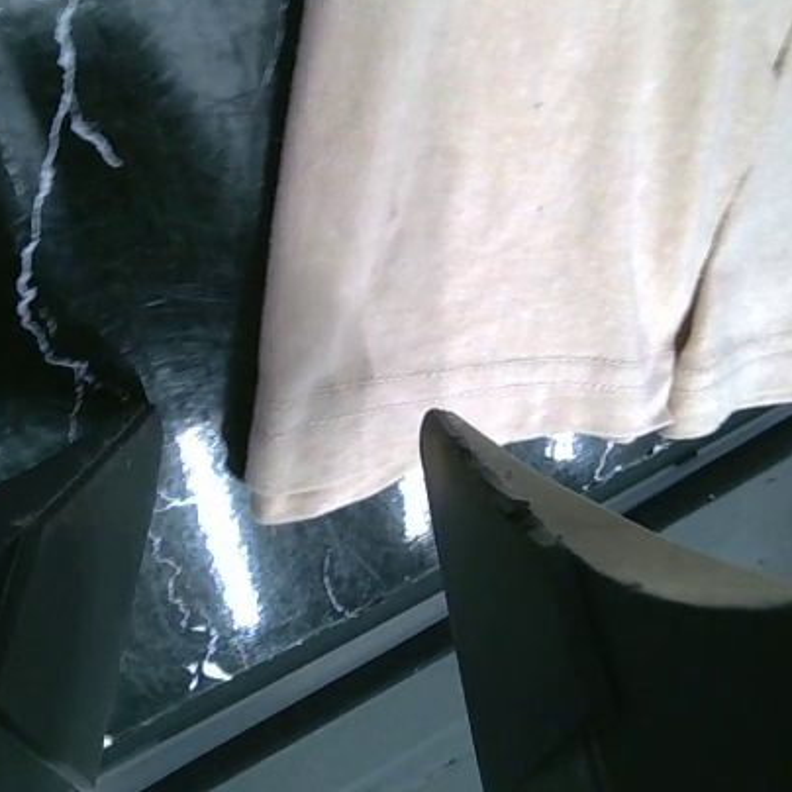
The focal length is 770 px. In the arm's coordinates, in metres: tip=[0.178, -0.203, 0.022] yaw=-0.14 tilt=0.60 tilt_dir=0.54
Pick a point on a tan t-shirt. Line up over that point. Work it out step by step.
Tan t-shirt: pixel (322, 469)
Where the gripper would land: (265, 404)
Gap right in the image ≈ 0.012 m
Gap up in the image ≈ -0.019 m
Image right, in the arm's axes = (cos(yaw), sin(yaw)) = (cos(-0.14), sin(-0.14)) = (0.990, -0.140)
Image up, in the arm's axes = (-sin(yaw), cos(yaw)) = (0.140, 0.990)
Move = gap right × image right + gap up × image up = 0.012 × (0.990, -0.140) + (-0.019) × (0.140, 0.990) = (0.009, -0.020) m
Goal = tip + move = (0.178, -0.203) + (0.009, -0.020) = (0.187, -0.223) m
Length of the move = √(0.009² + (-0.020)²) = 0.022 m
Lined up before moving (within 0.02 m)? 0.022 ≥ 0.02, so no
